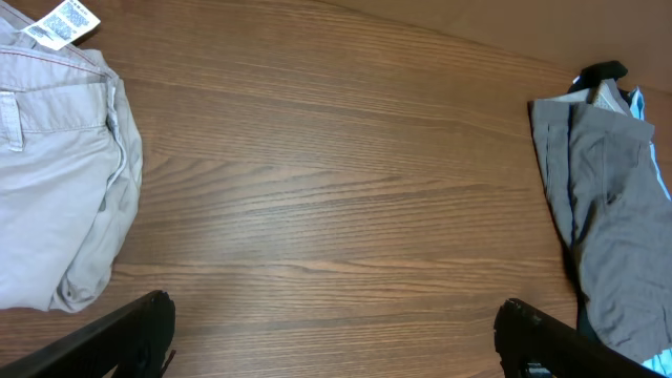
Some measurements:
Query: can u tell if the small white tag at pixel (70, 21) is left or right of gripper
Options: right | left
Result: left
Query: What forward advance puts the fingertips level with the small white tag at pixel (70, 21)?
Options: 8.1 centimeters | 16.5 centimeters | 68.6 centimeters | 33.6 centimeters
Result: 33.6 centimeters
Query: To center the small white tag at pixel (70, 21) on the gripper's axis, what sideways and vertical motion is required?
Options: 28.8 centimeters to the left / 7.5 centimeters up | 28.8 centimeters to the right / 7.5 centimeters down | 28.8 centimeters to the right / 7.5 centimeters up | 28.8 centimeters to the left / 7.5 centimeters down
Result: 28.8 centimeters to the left / 7.5 centimeters up
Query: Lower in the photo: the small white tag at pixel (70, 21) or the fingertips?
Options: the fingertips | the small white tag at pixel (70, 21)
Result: the fingertips
